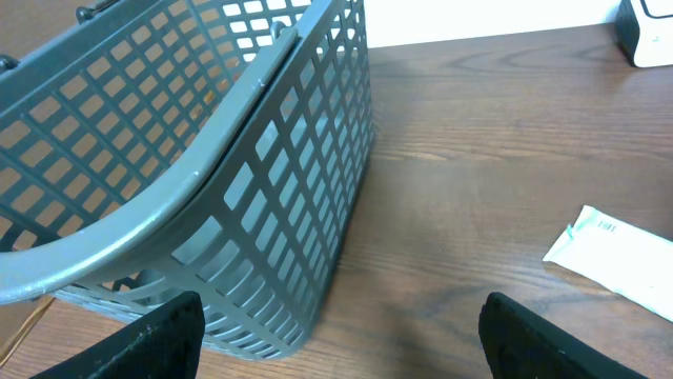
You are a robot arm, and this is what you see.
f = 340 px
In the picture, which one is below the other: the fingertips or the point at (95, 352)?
The point at (95, 352)
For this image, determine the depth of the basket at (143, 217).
11.9cm
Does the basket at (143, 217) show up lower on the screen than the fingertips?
No
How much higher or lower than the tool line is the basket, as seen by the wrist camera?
Up 1.1cm
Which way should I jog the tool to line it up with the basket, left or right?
Left
